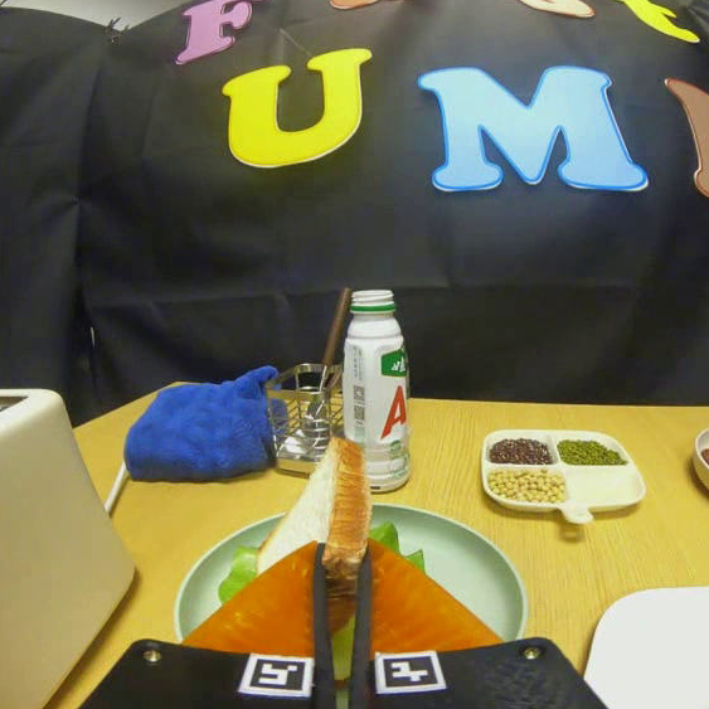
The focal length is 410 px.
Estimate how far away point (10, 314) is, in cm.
70.8
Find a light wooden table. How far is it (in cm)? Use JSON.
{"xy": [661, 544], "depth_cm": 23.6}
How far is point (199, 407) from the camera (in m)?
0.46
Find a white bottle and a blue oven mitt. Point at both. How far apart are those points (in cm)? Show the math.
White bottle: at (375, 387), depth ≈ 35.7 cm
Blue oven mitt: at (202, 428), depth ≈ 42.1 cm
Offset across the image ≈ 18.7 cm
Depth offset = 42.1 - 35.7 = 6.4 cm
Straight-line distance = √(offset across the image² + depth offset²) = √(18.7² + 6.4²) = 19.8 cm
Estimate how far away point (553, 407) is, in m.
0.55
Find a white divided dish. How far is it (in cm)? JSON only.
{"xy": [563, 471], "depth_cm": 35.5}
